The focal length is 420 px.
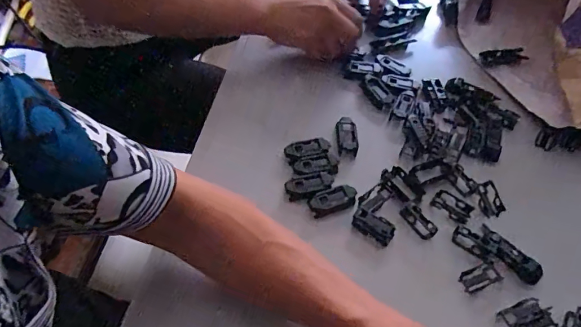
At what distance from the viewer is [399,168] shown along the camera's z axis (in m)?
0.454

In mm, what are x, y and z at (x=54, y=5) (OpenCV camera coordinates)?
(-342, -229, 609)

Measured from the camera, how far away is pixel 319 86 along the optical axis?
53.0 cm

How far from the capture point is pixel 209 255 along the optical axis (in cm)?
32.5

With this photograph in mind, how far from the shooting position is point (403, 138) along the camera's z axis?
479 millimetres

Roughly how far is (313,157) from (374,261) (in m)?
0.124

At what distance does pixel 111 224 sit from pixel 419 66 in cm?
42.5

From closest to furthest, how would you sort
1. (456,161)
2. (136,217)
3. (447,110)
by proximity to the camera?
(136,217), (456,161), (447,110)

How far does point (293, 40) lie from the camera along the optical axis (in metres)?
0.535

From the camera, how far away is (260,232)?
32.2 cm

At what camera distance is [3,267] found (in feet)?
0.843

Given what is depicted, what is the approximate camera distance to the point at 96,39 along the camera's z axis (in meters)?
0.640

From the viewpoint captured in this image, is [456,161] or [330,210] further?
[456,161]

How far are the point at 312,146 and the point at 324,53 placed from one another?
14.6cm

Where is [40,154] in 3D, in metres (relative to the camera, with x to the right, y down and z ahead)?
(-0.145, -0.005, 0.244)

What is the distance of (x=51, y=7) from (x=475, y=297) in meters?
0.670

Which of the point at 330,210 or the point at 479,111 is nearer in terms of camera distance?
the point at 330,210

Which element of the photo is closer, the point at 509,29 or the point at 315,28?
the point at 315,28

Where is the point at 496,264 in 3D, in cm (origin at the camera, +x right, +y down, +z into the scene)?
(19.6, 9.6, 40.0)

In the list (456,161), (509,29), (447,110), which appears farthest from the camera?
(509,29)

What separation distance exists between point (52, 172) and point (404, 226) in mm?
314

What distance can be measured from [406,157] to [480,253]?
123 millimetres

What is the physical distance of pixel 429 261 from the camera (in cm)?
40.5
